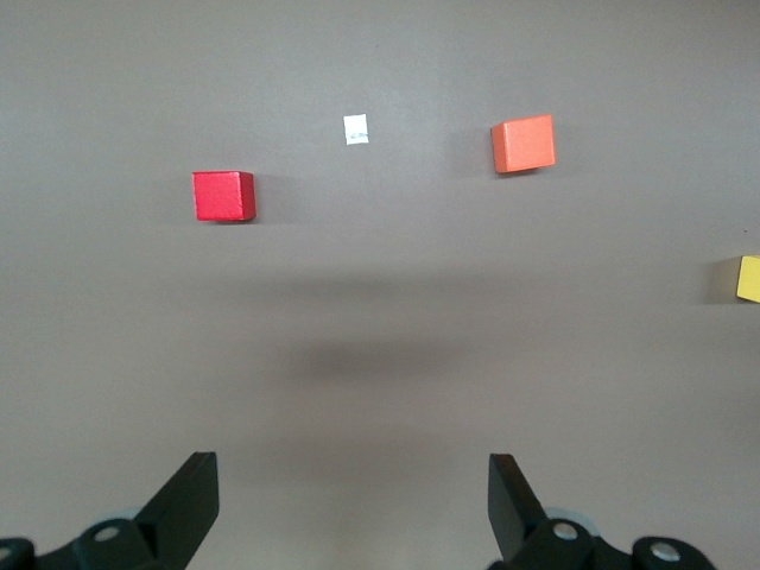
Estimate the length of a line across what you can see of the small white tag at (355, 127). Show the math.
Physical size ~ 3.0 cm
Edges: (354, 115), (357, 144)
Size in the image = sqrt((357 - 354)**2 + (144 - 115)**2) = 29 px
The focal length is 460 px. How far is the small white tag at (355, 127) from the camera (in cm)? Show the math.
Distance = focal length * physical size / size in the image = 460 * 3.0 / 29 = 47.6 cm
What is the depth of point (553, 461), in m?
0.59
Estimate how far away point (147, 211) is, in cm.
50.9
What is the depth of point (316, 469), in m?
0.58
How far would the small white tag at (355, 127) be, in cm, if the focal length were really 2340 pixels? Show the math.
Distance = focal length * physical size / size in the image = 2340 * 3.0 / 29 = 242.1 cm
